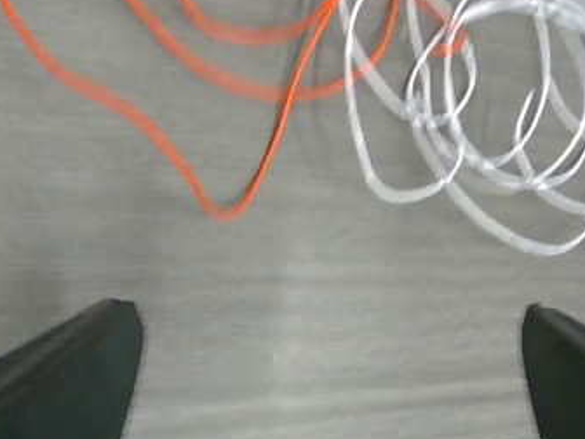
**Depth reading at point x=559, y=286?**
The depth is 308 mm.

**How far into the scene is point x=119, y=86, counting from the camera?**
About 227 mm.

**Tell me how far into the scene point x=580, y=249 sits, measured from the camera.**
The camera is 314 mm from point x=580, y=249.

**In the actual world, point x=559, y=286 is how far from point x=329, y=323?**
Just about 121 mm.

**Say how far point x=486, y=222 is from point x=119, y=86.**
Straight line: 159 mm.

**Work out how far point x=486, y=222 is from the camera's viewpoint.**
Around 290 mm.

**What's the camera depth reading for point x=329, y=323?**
258 mm or so.

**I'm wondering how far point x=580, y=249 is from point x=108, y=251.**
Just about 215 mm.

